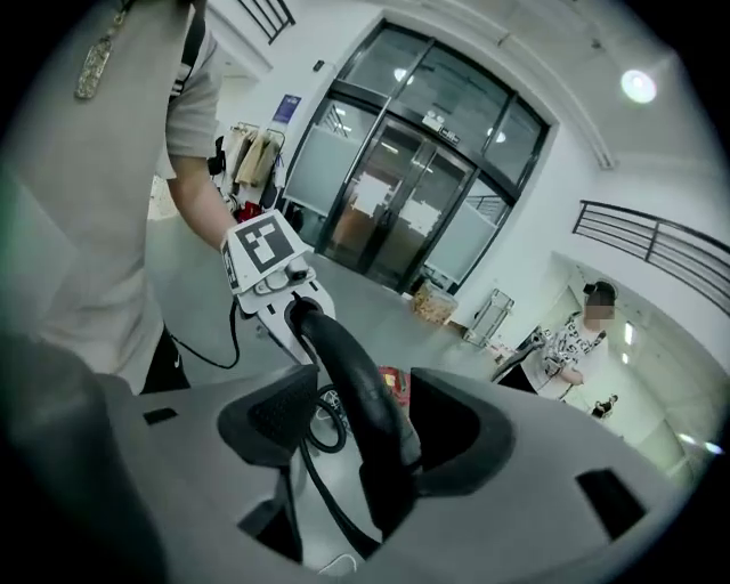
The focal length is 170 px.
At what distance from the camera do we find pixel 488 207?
251.6 centimetres

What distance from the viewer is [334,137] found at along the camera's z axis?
7.295 feet

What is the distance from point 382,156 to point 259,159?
176.5cm

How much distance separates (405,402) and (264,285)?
944 mm

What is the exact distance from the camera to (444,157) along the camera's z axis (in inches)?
85.99

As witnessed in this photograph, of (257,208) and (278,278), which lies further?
(257,208)

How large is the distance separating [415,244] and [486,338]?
2.417 metres

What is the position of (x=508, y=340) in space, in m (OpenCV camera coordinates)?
(3.441, 1.306, 3.184)

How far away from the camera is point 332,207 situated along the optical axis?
2.633 meters

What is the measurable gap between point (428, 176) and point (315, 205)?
6.231ft

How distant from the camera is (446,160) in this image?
2194 mm

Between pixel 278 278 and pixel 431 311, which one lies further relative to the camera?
pixel 431 311

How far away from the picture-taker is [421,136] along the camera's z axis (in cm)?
208.0

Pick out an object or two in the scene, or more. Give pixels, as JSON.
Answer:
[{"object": "black cable", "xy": [233, 326]}]

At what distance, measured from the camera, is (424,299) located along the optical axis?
2746mm

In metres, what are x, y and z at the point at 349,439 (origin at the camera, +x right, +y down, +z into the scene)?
(-0.065, 0.968, 0.860)

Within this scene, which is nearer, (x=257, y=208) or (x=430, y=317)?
(x=257, y=208)

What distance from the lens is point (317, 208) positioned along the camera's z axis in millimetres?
2741
